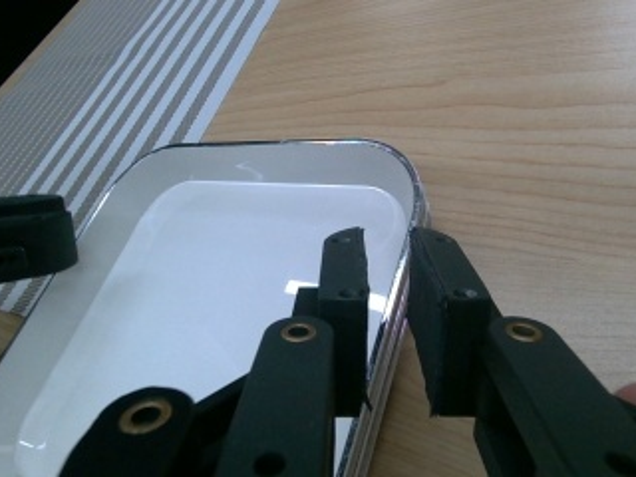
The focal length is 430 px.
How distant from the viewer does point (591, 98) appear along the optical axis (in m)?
0.158

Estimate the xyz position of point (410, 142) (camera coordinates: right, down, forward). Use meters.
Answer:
(0.040, -0.042, 0.186)

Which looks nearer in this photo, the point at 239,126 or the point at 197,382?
the point at 197,382

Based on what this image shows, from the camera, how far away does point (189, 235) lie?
8.13 inches

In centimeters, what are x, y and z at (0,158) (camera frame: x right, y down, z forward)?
(-25.1, -6.4, 36.1)

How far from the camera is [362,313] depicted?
0.073 m

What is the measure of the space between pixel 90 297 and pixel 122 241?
0.029 meters

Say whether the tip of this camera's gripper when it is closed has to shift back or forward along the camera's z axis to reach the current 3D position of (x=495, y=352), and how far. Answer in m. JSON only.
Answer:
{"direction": "back", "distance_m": 0.046}

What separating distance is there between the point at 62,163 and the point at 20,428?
7.43 inches

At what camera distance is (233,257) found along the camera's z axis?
190 millimetres

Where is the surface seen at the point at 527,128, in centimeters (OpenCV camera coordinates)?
(8.2, -4.3, 16.3)

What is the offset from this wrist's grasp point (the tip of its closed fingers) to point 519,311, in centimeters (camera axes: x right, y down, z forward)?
(4.6, 1.6, 1.9)

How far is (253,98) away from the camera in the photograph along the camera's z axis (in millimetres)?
255

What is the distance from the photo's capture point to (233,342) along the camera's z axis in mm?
168

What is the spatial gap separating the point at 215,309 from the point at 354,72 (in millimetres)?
140

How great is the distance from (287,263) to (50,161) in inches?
9.32

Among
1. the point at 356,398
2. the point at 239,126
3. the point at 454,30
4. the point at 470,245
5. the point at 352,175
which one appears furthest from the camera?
the point at 239,126

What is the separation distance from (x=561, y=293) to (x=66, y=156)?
1.053 ft

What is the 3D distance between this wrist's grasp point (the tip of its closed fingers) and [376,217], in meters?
0.058

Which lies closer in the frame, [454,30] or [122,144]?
[454,30]

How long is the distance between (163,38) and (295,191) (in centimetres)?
24.0

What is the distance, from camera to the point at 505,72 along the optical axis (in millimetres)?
183

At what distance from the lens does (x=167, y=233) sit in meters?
0.213

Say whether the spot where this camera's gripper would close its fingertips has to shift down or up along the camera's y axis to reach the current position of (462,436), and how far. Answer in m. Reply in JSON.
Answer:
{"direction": "down", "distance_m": 0.050}

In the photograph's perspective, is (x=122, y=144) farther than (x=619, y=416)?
Yes

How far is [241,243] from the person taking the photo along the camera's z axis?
192 millimetres

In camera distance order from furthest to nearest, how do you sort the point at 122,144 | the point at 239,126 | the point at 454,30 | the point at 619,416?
1. the point at 122,144
2. the point at 239,126
3. the point at 454,30
4. the point at 619,416
